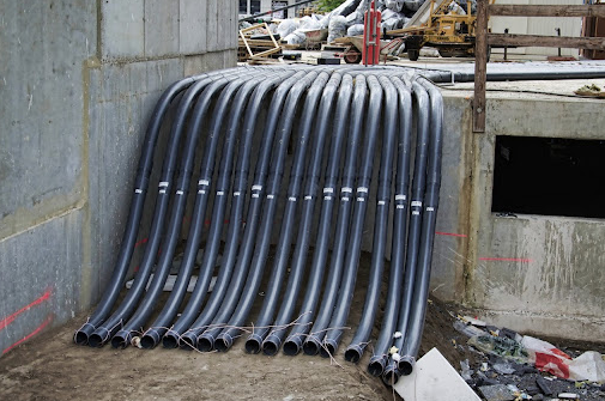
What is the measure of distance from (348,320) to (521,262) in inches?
101

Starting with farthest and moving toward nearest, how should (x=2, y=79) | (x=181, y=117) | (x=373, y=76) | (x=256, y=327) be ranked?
(x=373, y=76), (x=181, y=117), (x=256, y=327), (x=2, y=79)

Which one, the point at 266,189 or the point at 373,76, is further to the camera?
the point at 373,76

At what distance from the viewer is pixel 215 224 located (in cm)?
741

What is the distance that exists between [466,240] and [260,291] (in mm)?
2412

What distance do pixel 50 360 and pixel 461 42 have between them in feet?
47.5

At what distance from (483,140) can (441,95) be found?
65cm

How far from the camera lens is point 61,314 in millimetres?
6484

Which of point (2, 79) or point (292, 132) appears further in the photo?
point (292, 132)

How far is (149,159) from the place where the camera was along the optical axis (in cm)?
743

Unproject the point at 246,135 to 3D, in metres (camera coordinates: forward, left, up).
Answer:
(7.77, 0.52, 0.60)

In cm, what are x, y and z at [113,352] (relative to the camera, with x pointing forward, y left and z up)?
(620, 138, -111)

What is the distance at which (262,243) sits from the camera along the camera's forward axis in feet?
23.7

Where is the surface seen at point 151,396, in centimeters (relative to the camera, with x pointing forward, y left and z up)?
(543, 96, -125)

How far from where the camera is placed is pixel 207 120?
851 cm

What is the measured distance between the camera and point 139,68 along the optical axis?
7.51 metres

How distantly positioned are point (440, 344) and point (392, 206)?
4.97ft

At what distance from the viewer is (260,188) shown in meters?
7.52

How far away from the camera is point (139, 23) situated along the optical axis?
7.45 metres

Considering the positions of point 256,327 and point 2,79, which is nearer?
point 2,79

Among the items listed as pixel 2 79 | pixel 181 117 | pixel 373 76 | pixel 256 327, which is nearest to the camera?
pixel 2 79

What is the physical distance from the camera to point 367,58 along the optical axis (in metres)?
14.7

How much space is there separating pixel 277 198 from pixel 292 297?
3.46 ft
